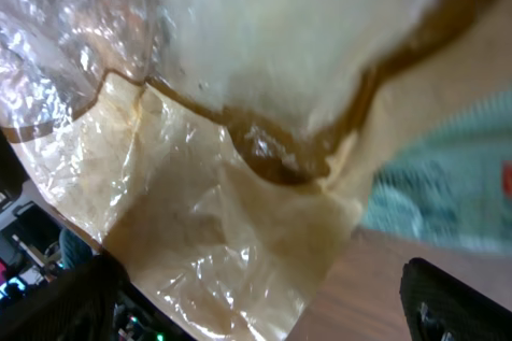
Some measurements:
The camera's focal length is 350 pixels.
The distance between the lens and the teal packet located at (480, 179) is 85 millimetres.
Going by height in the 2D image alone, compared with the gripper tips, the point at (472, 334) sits lower.
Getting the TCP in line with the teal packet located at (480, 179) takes 54 millimetres to the right and 28 millimetres up.
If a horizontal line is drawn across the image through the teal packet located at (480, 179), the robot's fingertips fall below it.
